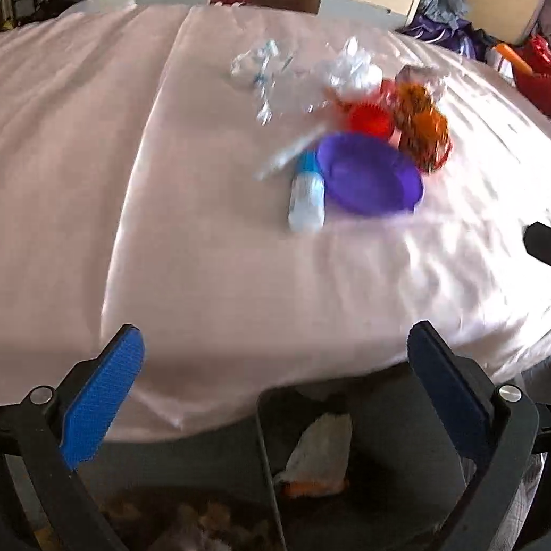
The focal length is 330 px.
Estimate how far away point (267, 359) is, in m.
0.14
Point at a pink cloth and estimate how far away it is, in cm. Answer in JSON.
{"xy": [11, 157], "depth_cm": 17.6}
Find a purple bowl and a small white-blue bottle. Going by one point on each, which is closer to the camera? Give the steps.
Purple bowl: at (368, 173), depth ≈ 22.2 cm
Small white-blue bottle: at (306, 197), depth ≈ 17.6 cm
Comparison: 17.6 < 22.2
Closer: small white-blue bottle
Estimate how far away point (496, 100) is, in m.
0.40
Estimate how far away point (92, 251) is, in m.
0.15
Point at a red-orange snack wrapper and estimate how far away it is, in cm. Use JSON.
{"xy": [424, 128], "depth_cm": 21.6}
